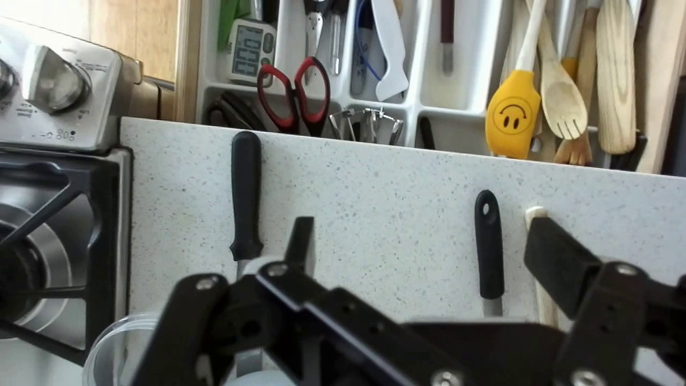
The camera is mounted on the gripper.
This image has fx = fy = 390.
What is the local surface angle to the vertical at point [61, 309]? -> 82°
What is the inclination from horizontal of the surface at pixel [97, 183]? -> 62°
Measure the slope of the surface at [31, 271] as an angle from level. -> 79°
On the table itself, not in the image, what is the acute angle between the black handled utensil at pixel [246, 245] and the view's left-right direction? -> 89°
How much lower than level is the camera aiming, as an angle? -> 82°
